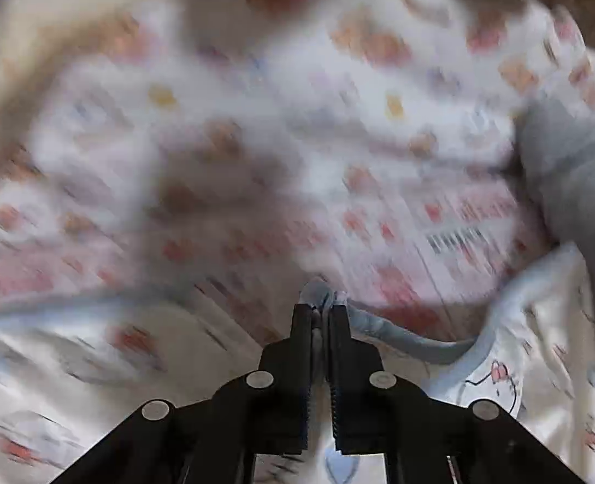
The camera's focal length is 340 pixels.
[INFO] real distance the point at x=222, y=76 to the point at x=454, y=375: 194 mm
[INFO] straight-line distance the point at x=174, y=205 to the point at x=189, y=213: 13 mm
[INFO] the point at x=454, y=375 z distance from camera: 157 mm
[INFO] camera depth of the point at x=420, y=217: 229 mm
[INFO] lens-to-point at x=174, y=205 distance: 207 mm
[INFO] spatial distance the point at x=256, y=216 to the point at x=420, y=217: 116 mm
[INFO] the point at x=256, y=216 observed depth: 210 mm
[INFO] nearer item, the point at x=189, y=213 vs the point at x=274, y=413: The point at x=274, y=413
